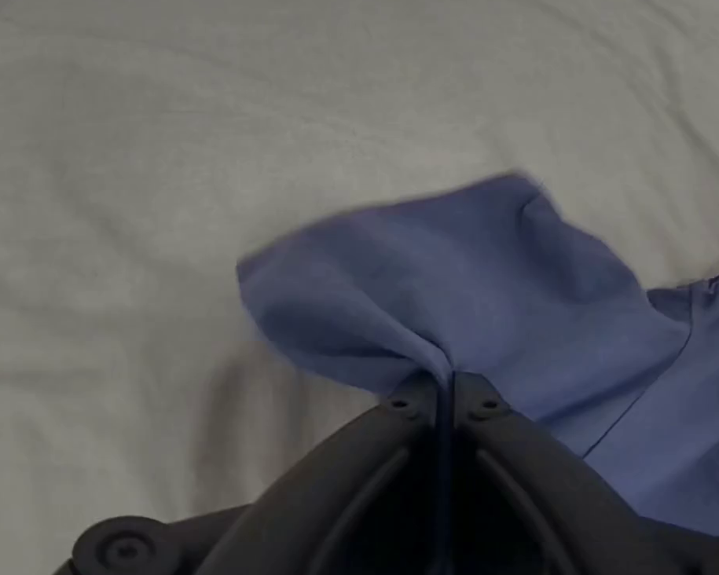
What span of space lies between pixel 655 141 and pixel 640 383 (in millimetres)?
195

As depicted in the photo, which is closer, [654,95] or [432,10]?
[654,95]

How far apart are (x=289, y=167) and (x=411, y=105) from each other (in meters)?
0.096

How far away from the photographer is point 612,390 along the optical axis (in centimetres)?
16.7

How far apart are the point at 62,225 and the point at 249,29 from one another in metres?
0.233

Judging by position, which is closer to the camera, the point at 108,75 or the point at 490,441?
the point at 490,441

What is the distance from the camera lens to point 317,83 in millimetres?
302

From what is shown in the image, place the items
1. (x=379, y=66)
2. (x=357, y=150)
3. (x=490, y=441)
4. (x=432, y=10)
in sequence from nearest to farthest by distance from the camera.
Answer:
(x=490, y=441)
(x=357, y=150)
(x=379, y=66)
(x=432, y=10)

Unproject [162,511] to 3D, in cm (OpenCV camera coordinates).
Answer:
(-9.1, 10.3, 17.8)

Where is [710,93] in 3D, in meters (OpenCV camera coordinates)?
(0.310, -0.162, 0.281)

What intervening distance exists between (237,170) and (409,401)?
0.686ft

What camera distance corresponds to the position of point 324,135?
0.275 m

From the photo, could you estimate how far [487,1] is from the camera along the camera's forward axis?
1.192 ft

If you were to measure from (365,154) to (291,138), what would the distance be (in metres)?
0.050

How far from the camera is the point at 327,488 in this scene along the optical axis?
73 mm

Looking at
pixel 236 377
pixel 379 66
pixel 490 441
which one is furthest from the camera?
pixel 379 66

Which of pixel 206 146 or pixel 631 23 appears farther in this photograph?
pixel 631 23

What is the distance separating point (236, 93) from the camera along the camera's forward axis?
0.987ft

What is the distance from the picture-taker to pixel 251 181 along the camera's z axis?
0.260 meters

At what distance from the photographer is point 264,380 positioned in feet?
0.671

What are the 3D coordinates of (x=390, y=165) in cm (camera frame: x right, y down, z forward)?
(1.8, -7.3, 26.0)

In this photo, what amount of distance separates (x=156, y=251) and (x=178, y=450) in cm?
10.9

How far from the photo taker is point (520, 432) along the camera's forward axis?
8.2 centimetres
